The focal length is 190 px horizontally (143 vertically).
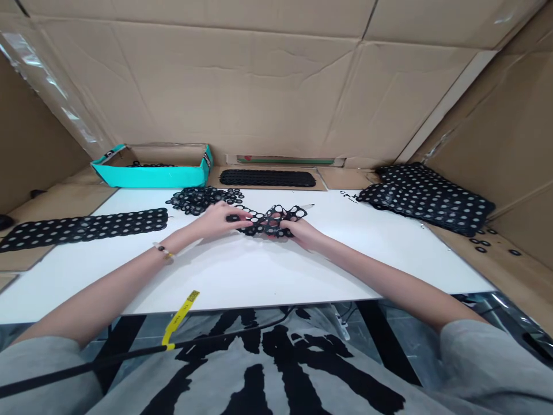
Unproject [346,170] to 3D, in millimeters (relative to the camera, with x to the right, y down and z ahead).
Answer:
(279, -196, 763)

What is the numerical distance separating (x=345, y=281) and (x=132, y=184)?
63.5 centimetres

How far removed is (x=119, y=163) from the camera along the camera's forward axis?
1.881 feet

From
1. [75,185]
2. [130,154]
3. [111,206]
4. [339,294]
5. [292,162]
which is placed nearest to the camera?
[339,294]

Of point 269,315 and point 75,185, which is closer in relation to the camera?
point 269,315

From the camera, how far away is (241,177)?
611mm

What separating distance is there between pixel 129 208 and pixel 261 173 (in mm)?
411

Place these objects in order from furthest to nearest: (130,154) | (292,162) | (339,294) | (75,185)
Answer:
(292,162) > (130,154) > (75,185) > (339,294)

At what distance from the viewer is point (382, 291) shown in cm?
32.9

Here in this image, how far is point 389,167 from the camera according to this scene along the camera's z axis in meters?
0.729

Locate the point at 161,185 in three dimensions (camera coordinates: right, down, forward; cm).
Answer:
(-34.0, -8.8, 52.4)

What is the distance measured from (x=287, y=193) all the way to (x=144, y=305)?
47.1 cm

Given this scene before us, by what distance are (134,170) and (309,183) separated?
521mm

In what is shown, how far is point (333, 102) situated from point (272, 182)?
1.168 feet

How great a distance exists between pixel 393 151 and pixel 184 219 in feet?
2.631

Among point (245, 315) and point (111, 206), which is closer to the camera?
point (245, 315)

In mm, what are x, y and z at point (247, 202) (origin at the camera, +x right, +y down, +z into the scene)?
(-84, -19, 534)

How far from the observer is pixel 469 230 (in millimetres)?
502

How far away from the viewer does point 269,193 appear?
22.90 inches

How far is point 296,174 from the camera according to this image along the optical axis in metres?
0.665

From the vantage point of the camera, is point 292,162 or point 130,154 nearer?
point 130,154

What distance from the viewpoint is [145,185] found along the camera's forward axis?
519mm

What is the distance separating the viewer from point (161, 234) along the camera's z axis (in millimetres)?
407
